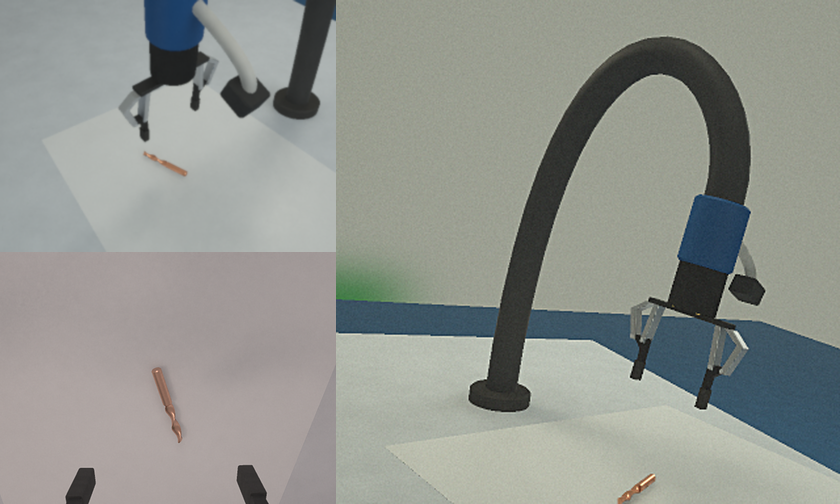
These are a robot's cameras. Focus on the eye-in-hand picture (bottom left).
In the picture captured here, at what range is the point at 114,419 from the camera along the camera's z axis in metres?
0.273

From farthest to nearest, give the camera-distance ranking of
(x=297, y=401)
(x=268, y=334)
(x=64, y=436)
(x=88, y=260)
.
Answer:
(x=64, y=436)
(x=297, y=401)
(x=268, y=334)
(x=88, y=260)

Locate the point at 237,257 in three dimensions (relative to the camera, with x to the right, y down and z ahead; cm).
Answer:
(5.6, -9.6, 19.8)

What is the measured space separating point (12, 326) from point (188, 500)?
28.8cm

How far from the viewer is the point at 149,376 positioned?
249mm

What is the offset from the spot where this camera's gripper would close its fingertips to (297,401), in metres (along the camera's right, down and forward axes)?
(0.134, -0.035, 0.107)

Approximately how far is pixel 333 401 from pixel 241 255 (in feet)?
0.575

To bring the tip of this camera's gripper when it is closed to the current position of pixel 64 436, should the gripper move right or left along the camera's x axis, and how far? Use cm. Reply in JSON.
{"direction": "left", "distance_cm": 11.8}

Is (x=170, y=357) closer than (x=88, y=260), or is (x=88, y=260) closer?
(x=88, y=260)

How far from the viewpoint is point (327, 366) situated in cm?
23.8

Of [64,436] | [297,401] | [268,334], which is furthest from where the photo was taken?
[64,436]

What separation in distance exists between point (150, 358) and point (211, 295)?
0.261ft

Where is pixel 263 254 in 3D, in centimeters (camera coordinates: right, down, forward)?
(7.5, -9.8, 19.6)

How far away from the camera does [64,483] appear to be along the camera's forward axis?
323 millimetres

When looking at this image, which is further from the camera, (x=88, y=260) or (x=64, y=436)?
(x=64, y=436)

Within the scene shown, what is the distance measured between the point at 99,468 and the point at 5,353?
6.63 inches

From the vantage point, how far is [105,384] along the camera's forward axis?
0.254 m

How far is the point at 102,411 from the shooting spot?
269 millimetres

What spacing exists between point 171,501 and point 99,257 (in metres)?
0.299

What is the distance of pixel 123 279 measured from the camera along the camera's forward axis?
208 mm

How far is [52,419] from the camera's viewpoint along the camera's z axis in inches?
10.86

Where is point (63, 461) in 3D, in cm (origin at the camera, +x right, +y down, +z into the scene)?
(-12.8, 10.3, 30.5)

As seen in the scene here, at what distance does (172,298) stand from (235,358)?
0.081 m

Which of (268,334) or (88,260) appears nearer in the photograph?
(88,260)

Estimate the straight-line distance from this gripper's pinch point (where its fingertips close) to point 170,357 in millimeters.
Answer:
118

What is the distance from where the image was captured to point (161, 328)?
0.226 metres
